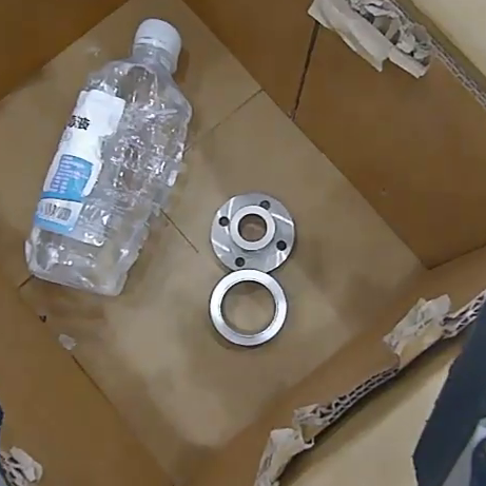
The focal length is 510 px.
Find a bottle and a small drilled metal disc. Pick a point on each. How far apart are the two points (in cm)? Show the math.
Bottle: at (119, 152), depth ≈ 31.4 cm
Small drilled metal disc: at (274, 245), depth ≈ 34.8 cm
Difference across the image ≈ 11.3 cm
Depth difference = 34.8 - 31.4 = 3.4 cm
Straight-line distance = √(difference across the image² + depth difference²) = √(11.3² + 3.4²) = 11.8 cm
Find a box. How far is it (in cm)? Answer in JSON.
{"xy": [466, 1], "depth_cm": 19.4}
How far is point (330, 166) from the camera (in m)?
0.360
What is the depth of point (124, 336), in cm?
34.7
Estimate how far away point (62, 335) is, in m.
0.346
